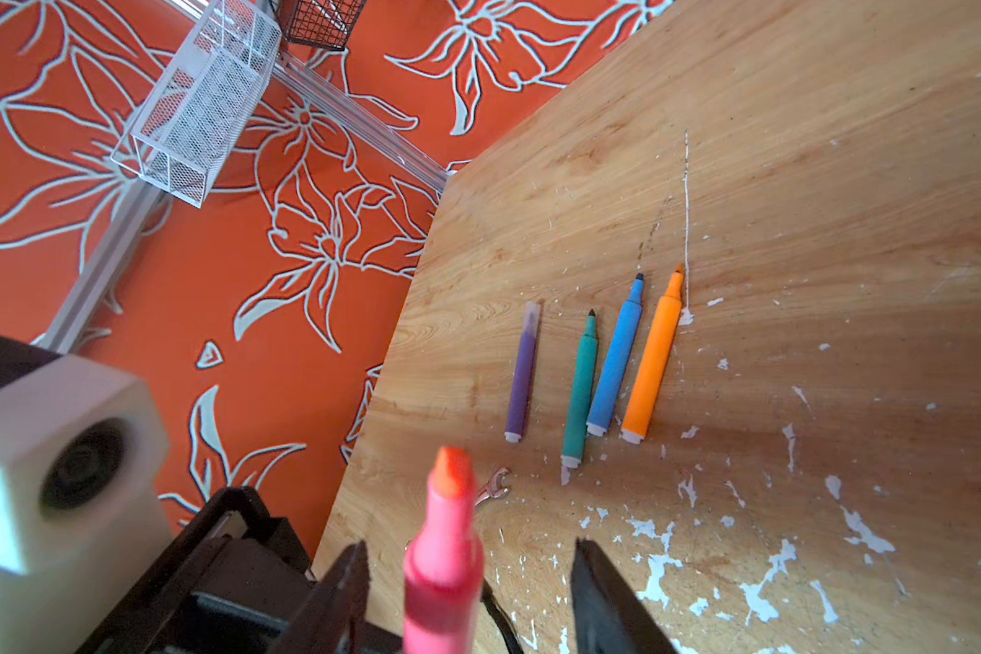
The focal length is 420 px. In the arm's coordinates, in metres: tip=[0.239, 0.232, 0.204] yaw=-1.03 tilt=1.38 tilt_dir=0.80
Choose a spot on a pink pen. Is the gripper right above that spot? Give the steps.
Pink pen: at (445, 555)
Where the gripper would land: (823, 650)
Offset right in the image ≈ 0.021 m (measured in the arm's xy plane; from this camera angle, the point appears left of the landing spot)
Offset up in the image ≈ -0.007 m (measured in the arm's xy plane; from this camera angle, the point appears above the landing spot)
Image right, in the arm's axes = (cos(yaw), sin(yaw)) = (cos(-1.03), sin(-1.03)) = (0.515, -0.857)
Image up, in the arm's axes = (-sin(yaw), cos(yaw)) = (0.857, 0.515)
Move = offset right * image right + offset up * image up = 0.021 * (0.515, -0.857) + (-0.007) * (0.857, 0.515) = (0.005, -0.022) m
Target = tip + move = (0.239, 0.232) + (0.005, -0.022) = (0.244, 0.210) m
Distance to move = sqrt(0.005^2 + (-0.022)^2) = 0.023 m
Lined up (within 0.02 m)? 0.023 >= 0.02, so no
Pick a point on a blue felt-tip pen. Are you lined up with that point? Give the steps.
Blue felt-tip pen: at (631, 309)
Where the gripper would land: (823, 650)
Offset right in the image ≈ -0.018 m
Offset up in the image ≈ 0.202 m
Image right, in the arm's axes = (cos(yaw), sin(yaw)) = (cos(-1.03), sin(-1.03)) = (0.515, -0.857)
Image up, in the arm's axes = (-sin(yaw), cos(yaw)) = (0.857, 0.515)
Move = offset right * image right + offset up * image up = -0.018 * (0.515, -0.857) + 0.202 * (0.857, 0.515) = (0.164, 0.119) m
Target = tip + move = (0.239, 0.232) + (0.164, 0.119) = (0.403, 0.351) m
Distance to move = sqrt(0.164^2 + 0.119^2) = 0.203 m
Lined up (within 0.02 m)? 0.203 >= 0.02, so no
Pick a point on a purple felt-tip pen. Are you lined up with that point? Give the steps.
Purple felt-tip pen: at (523, 371)
Where the gripper would land: (823, 650)
Offset right in the image ≈ -0.137 m
Offset up in the image ≈ 0.221 m
Image right, in the arm's axes = (cos(yaw), sin(yaw)) = (cos(-1.03), sin(-1.03)) = (0.515, -0.857)
Image up, in the arm's axes = (-sin(yaw), cos(yaw)) = (0.857, 0.515)
Move = offset right * image right + offset up * image up = -0.137 * (0.515, -0.857) + 0.221 * (0.857, 0.515) = (0.119, 0.231) m
Target = tip + move = (0.239, 0.232) + (0.119, 0.231) = (0.358, 0.463) m
Distance to move = sqrt(0.119^2 + 0.231^2) = 0.260 m
Lined up (within 0.02 m)? 0.260 >= 0.02, so no
